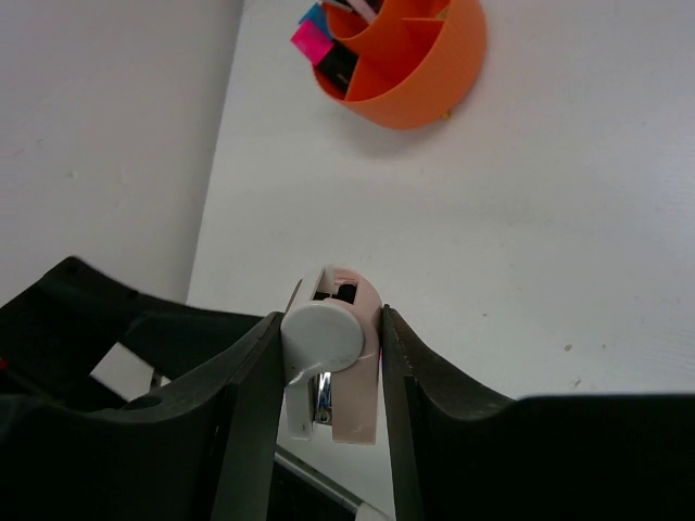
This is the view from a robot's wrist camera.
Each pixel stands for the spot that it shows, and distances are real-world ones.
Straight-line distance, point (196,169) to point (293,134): 9 in.
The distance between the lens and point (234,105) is 25 in.
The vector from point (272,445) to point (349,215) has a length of 15 in.
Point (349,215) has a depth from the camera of 19 in.
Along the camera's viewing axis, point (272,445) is 4 in out.
